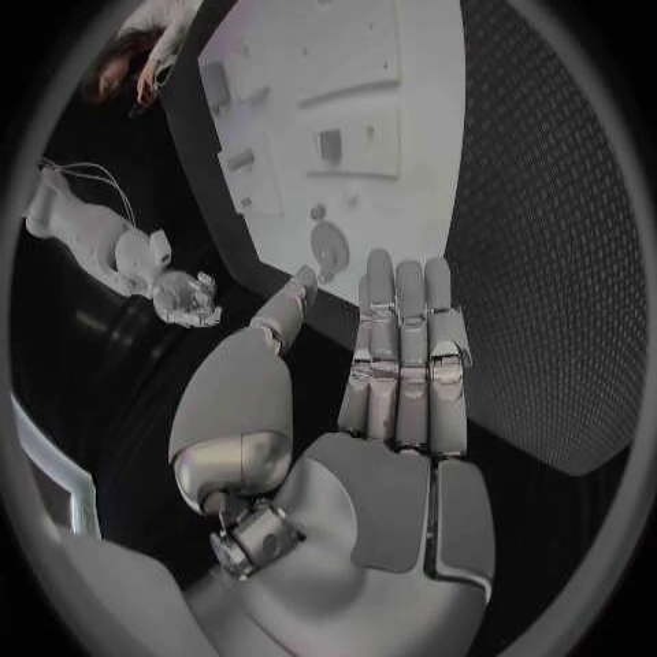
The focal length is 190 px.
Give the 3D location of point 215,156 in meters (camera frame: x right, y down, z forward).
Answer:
(-0.243, -0.289, 0.274)

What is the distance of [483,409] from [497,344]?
12.1cm

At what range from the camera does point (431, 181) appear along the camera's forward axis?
0.405 feet

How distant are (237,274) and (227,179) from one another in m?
0.362

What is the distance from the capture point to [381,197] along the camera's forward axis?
6.36 inches

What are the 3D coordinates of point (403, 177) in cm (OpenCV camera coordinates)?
(6.3, -10.9, 13.7)

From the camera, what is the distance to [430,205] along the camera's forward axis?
137 millimetres

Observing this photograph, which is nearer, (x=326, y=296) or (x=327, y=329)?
(x=326, y=296)

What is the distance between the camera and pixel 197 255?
998 millimetres

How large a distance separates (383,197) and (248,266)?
0.445m

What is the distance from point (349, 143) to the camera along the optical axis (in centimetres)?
13.7

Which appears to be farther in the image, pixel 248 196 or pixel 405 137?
pixel 248 196

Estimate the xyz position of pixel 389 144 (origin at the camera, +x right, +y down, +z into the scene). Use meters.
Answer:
(0.047, -0.123, 0.119)

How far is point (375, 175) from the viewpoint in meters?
0.151

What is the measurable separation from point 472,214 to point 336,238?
0.500ft

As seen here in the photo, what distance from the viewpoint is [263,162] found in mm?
205

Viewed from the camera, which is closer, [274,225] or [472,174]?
[472,174]

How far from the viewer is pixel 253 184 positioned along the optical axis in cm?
24.2

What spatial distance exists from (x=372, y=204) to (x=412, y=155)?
0.196ft

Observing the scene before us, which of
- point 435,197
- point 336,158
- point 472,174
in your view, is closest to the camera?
point 472,174

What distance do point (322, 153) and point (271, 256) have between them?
0.253 meters

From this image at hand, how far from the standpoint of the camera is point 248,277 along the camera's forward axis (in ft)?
1.786

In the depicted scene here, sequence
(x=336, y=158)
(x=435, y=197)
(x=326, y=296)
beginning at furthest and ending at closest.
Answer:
(x=326, y=296) → (x=336, y=158) → (x=435, y=197)
